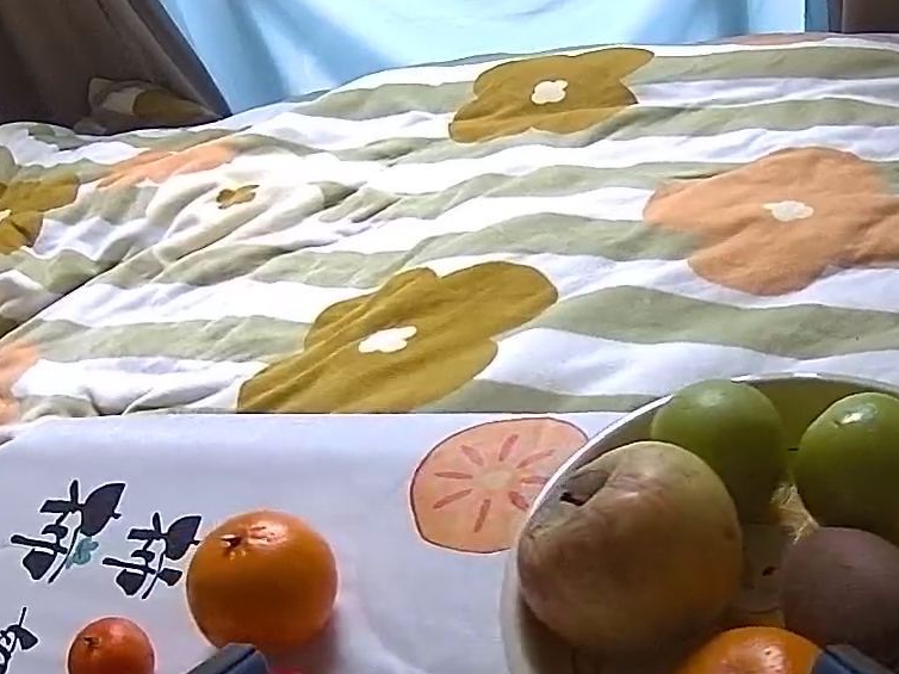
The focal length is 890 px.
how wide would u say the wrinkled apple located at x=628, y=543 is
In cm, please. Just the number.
7.3
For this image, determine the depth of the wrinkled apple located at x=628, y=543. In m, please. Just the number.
0.261
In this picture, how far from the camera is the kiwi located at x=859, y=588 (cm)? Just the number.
25.9
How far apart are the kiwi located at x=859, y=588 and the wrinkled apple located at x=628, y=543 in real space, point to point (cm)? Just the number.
7.4
